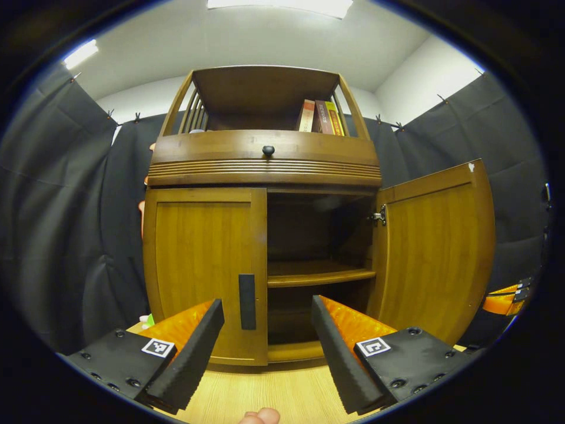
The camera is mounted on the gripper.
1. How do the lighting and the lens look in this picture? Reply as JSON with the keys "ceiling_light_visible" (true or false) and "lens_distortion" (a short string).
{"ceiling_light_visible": true, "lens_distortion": "strong fisheye"}
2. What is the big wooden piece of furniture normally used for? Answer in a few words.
Storing and displaying things
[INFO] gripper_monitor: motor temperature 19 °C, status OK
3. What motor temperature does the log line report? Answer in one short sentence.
The log line reports a motor temperature of 19 °C.
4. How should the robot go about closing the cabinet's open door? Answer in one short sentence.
Push the door gently around on its hinges, keeping the gripper clear of the closing gap.
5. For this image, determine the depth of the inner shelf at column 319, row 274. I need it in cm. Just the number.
44.3
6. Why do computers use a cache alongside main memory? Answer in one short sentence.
A cache keeps frequently used data close to the processor so it can be reached faster than from main memory.
